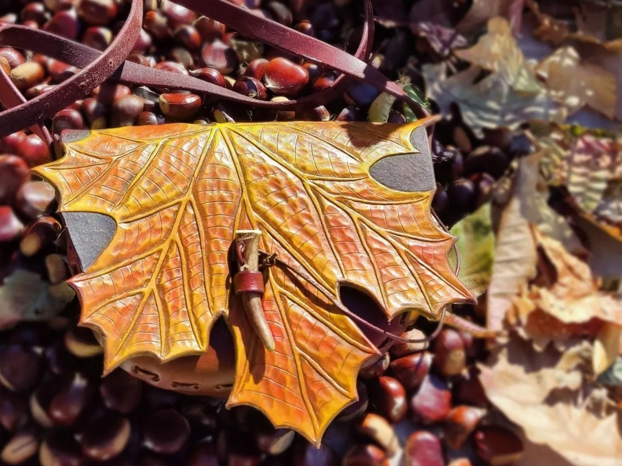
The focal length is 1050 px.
> What distance is the leather maple leaf bag from the camera at? (in cm)
62.5 centimeters.
> For the leather maple leaf bag, is its width over 10 centimeters? (yes/no)
Yes.
> Tell me how far into the scene the leather strap loop seen at (199, 5) sits, measured from the camera. (in cm)
66.9 centimeters.
